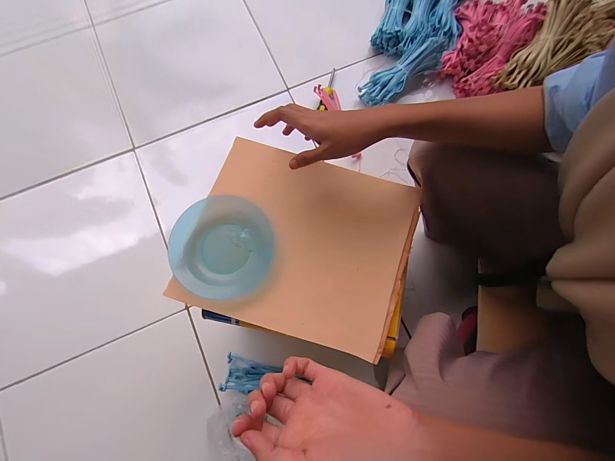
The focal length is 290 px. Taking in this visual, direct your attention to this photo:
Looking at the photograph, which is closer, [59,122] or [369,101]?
[369,101]

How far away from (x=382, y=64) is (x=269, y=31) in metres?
0.60

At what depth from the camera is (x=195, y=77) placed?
4.131 feet

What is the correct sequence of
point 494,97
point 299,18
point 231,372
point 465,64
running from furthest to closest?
point 299,18
point 465,64
point 231,372
point 494,97

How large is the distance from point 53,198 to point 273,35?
0.93 meters

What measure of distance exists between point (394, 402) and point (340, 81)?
0.72 m

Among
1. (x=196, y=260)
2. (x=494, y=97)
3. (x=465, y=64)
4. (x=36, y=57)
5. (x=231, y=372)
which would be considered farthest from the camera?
(x=36, y=57)

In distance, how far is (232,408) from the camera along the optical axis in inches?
20.26

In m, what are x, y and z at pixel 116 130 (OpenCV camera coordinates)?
(-0.657, -0.345, 1.004)

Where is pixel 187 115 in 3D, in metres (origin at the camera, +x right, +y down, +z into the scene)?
(-0.620, -0.592, 1.510)

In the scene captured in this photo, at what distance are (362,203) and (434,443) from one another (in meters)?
0.28

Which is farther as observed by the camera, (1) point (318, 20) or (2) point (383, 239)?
(1) point (318, 20)

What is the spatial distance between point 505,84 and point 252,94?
3.425 ft

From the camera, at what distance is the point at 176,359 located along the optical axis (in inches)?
25.82

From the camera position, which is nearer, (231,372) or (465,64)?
(231,372)

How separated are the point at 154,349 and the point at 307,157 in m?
0.58

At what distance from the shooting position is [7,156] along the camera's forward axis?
35.44 inches

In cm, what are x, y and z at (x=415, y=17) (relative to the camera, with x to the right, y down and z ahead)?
(25.7, -50.6, 69.3)

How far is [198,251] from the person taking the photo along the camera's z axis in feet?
1.23

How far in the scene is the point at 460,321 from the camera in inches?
23.21

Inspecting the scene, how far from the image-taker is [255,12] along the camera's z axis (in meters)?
1.01

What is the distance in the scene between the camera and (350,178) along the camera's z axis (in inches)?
15.96

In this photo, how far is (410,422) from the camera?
18.8 centimetres
